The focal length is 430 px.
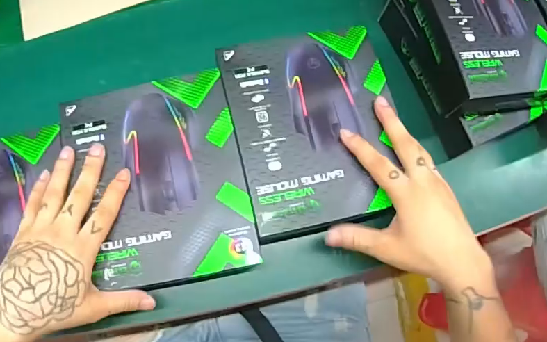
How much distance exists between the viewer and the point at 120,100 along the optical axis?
37.5 cm

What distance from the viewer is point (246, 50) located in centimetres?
39.8

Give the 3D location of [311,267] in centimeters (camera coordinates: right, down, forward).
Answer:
(3.9, 9.3, 41.1)

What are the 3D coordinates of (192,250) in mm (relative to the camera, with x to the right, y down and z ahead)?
(-67, 67, 348)

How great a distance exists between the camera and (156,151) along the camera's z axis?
366 millimetres

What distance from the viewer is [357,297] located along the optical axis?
0.607 meters

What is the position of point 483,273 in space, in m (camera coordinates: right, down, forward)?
(0.190, 0.087, 0.338)

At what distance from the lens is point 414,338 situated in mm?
1097

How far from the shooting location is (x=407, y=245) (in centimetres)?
35.1

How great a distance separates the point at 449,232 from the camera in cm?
34.0

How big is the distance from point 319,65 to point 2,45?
38.9 centimetres

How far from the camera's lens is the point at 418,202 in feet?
1.141

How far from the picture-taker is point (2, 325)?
251 mm
